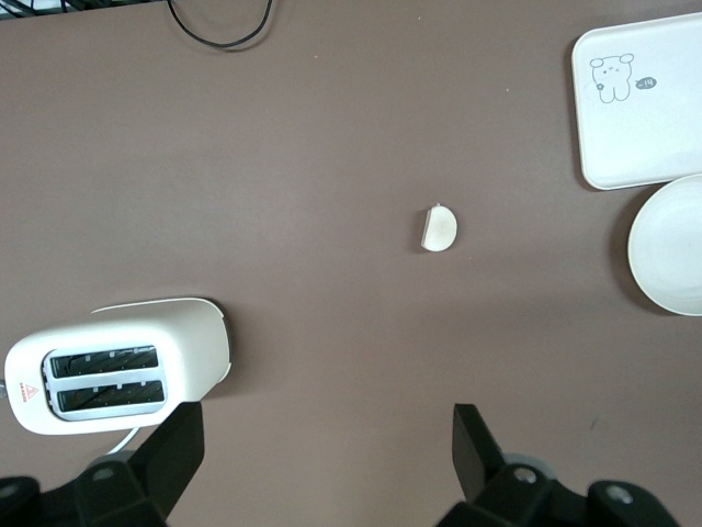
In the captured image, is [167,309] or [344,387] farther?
[344,387]

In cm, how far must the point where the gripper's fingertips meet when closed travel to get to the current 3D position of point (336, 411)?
51.1

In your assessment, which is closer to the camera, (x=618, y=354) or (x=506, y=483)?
(x=506, y=483)

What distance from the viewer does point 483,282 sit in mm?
627

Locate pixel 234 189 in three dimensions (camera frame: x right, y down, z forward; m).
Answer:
(-0.177, -0.116, 0.626)

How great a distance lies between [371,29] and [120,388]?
60.1cm

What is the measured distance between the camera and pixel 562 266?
0.62 m

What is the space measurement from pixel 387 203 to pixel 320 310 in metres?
0.19

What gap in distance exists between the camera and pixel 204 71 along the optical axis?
61.3cm

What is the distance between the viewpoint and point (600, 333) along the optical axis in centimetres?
62.9

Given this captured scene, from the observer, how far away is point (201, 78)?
614 mm

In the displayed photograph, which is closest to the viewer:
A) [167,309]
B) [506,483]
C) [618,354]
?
[506,483]

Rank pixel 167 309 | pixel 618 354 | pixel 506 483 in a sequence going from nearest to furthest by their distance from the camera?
pixel 506 483
pixel 167 309
pixel 618 354

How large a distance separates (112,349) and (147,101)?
360 mm

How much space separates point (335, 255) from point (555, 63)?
41.6cm

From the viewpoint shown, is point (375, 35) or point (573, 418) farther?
point (573, 418)

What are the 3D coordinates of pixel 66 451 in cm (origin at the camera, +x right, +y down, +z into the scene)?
(-45.7, 29.1, 66.8)

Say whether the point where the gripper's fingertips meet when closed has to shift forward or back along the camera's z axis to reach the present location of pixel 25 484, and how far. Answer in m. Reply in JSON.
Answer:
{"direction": "back", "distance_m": 0.064}

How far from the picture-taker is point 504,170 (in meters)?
0.61

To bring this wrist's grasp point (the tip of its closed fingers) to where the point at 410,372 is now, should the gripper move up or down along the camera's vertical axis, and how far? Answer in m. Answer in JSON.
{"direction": "down", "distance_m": 0.095}

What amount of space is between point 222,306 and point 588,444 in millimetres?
595

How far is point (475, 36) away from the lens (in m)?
0.60

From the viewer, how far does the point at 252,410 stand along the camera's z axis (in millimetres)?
654

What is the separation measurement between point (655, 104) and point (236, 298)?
663 millimetres

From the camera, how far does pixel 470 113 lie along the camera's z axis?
0.61 meters

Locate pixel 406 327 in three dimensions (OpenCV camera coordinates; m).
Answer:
(0.078, 0.089, 0.636)

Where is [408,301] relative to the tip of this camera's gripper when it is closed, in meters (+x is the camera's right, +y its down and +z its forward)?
(0.091, -0.013, 0.469)
